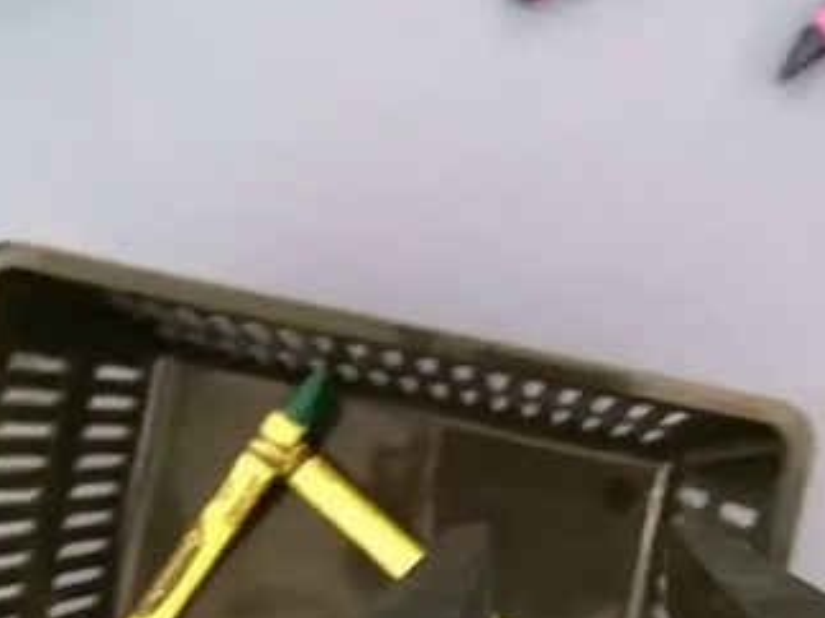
In the photo, the black tray at (x=374, y=512) is found to the left of the gripper.
Depth-wise, along the approach, the black tray at (x=374, y=512) lies in front of the fingers by 8.2 cm.
